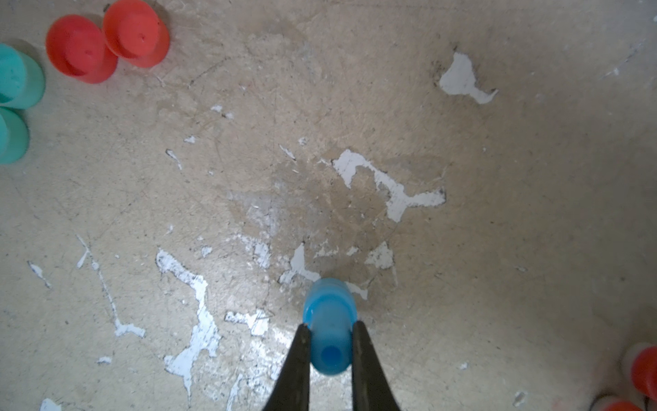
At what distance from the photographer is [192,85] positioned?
11.7cm

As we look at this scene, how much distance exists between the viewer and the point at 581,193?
128 millimetres

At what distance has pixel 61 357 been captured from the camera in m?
0.121

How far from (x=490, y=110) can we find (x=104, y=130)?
200 mm

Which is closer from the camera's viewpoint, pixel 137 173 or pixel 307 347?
pixel 307 347

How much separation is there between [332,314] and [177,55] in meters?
0.138

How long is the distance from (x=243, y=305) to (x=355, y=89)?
4.79 inches

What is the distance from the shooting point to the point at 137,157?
11.8cm

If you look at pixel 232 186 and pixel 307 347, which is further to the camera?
pixel 232 186

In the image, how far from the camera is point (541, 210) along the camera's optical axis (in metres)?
0.127

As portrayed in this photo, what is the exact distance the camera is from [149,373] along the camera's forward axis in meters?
0.123

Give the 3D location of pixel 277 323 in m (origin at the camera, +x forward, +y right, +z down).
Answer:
(0.124, -0.027, 0.060)

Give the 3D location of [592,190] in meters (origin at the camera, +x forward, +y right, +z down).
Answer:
(0.128, 0.147, -0.007)

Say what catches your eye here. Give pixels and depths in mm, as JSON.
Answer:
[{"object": "red caps", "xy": [81, 50], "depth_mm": 112}, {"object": "blue stamp", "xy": [329, 321], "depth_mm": 91}]

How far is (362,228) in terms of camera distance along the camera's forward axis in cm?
12.4

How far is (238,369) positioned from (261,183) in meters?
0.094

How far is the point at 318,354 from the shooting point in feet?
0.272
